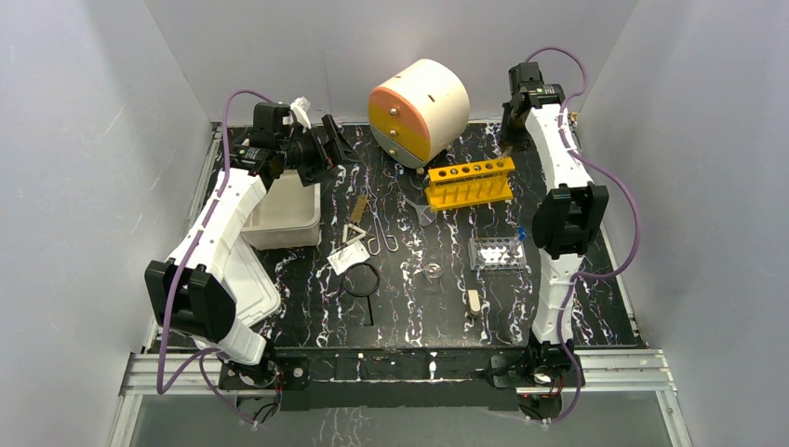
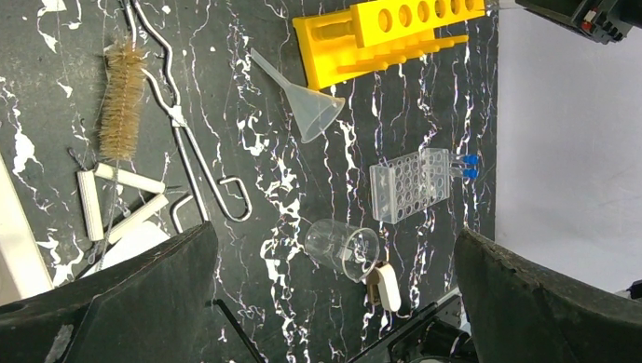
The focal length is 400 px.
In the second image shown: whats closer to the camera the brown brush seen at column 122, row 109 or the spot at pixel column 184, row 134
The brown brush seen at column 122, row 109.
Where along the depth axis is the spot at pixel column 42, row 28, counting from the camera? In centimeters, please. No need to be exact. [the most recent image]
About 29 cm.
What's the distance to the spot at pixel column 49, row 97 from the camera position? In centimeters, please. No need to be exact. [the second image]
About 30 cm.
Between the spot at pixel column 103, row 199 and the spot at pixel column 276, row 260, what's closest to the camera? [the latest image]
The spot at pixel column 103, row 199.
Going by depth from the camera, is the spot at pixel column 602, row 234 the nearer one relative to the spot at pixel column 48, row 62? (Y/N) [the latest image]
N.
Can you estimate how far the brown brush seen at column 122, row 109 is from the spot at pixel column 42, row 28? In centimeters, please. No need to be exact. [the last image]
About 7 cm.
